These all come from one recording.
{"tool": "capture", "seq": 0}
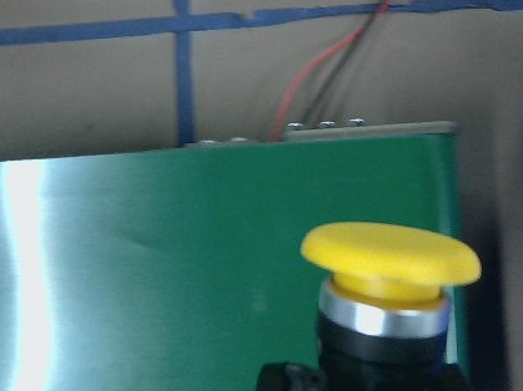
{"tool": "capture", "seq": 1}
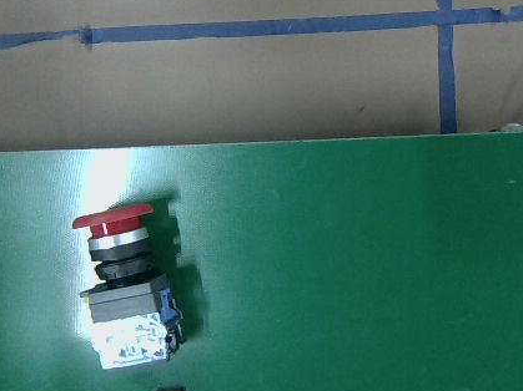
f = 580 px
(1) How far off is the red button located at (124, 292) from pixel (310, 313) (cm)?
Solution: Best guess: 9.4cm.
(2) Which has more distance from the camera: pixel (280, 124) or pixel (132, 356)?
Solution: It would be pixel (280, 124).
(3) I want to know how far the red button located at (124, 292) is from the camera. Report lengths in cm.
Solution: 29.4cm, roughly.
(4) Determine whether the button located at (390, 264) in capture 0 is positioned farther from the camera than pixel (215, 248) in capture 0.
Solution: No
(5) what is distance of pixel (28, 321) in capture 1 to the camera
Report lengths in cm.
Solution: About 32.6cm from the camera.
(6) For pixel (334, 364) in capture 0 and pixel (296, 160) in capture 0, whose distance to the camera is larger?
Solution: Pixel (296, 160) in capture 0 is further away.
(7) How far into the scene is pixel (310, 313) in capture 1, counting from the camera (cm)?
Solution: It's about 30.3cm away.
